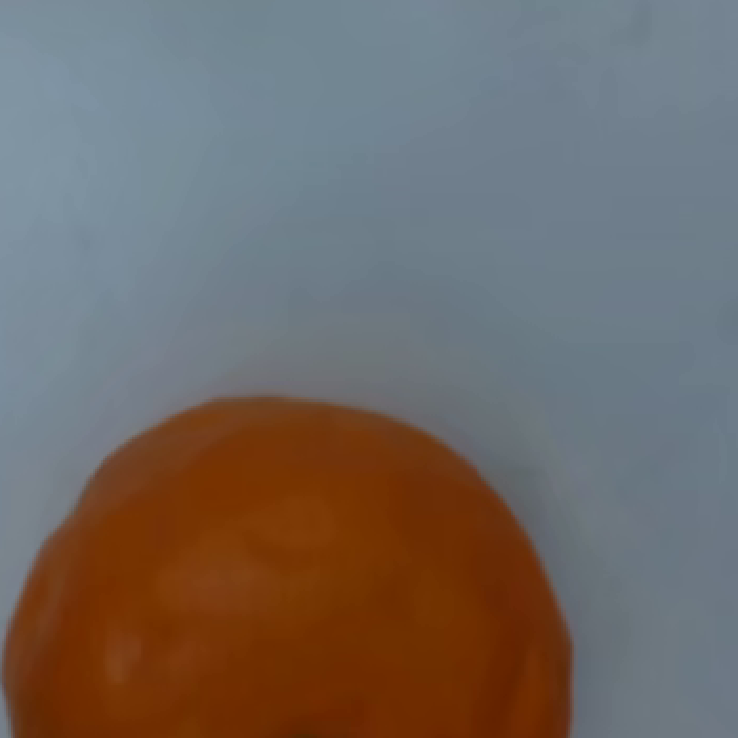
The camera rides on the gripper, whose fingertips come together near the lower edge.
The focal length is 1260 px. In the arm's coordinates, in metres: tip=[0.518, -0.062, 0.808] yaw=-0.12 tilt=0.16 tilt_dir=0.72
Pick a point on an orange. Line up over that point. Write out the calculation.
Orange: pixel (287, 631)
Going straight down, the gripper lands at: (299, 637)
Offset right in the image ≈ -0.001 m
Offset up in the image ≈ 0.000 m
Image right, in the arm's axes = (cos(yaw), sin(yaw)) = (cos(-0.12), sin(-0.12)) = (0.993, -0.120)
Image up, in the arm's axes = (-sin(yaw), cos(yaw)) = (0.120, 0.993)
Move = offset right × image right + offset up × image up = -0.001 × (0.993, -0.120) + 0.000 × (0.120, 0.993) = (-0.001, 0.000) m
Goal = tip + move = (0.518, -0.062) + (-0.001, 0.000) = (0.517, -0.062) m
Distance to move = √((-0.001)² + 0.000²) = 0.001 m
Lined up before moving (within 0.02 m)? 0.001 < 0.02, so yes
